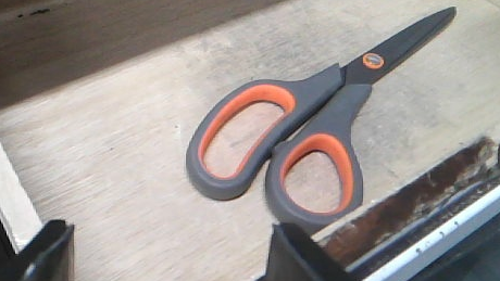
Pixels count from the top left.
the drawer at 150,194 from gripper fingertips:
122 mm
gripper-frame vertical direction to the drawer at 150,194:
down
